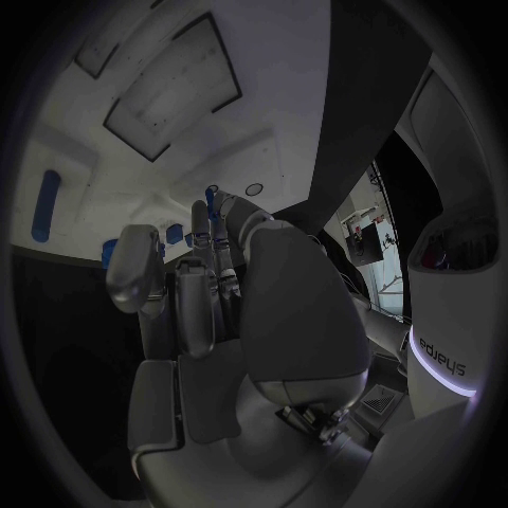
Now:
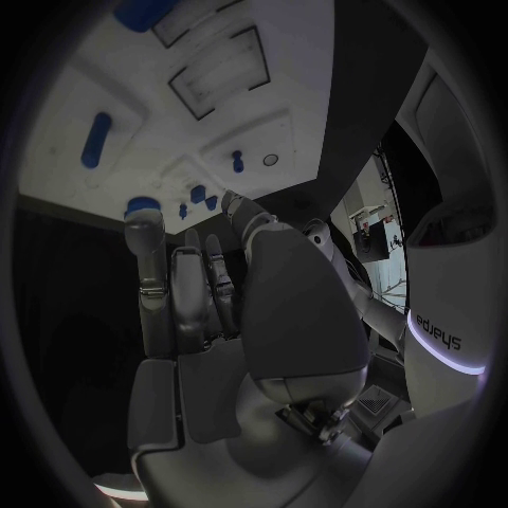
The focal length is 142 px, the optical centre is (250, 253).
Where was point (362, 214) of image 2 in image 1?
[354, 218]
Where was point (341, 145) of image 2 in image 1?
[335, 163]
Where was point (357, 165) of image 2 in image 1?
[351, 180]
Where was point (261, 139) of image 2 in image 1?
[240, 168]
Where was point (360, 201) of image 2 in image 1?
[351, 206]
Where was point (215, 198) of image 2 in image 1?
[193, 234]
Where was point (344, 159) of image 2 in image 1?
[338, 176]
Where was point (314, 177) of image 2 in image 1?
[306, 198]
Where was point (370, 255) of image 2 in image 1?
[364, 258]
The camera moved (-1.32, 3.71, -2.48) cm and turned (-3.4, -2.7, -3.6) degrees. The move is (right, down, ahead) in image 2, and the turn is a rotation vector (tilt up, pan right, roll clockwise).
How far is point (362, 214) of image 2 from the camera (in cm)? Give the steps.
In image 1: (354, 218)
Lens distortion: too large to triangulate
Depth by eye ≈ 131.0 cm
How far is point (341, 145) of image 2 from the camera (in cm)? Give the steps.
In image 1: (335, 163)
Lens distortion: too large to triangulate
Depth by eye ≈ 17.9 cm
